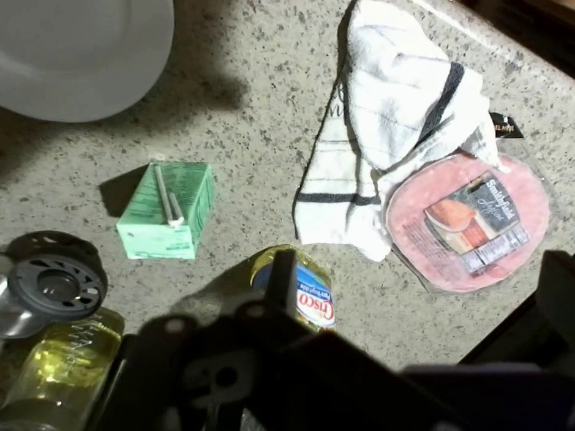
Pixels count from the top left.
> Locate the white towel and estimate the distance from the camera (mm). Write 'none' for anything that's not in the picture.
(402, 87), 392 mm
> I'd like the distance from the camera to the white plate at (59, 62). I need it in mm. Write 'none' for anything that's not in the picture.
About 429 mm from the camera.
> Measure the green carton at (166, 209) to the surface at (490, 245), straight line. I need it in mm. Write 'none' for anything that's not in the picture.
Around 366 mm, point to point.
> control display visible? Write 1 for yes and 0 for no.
0
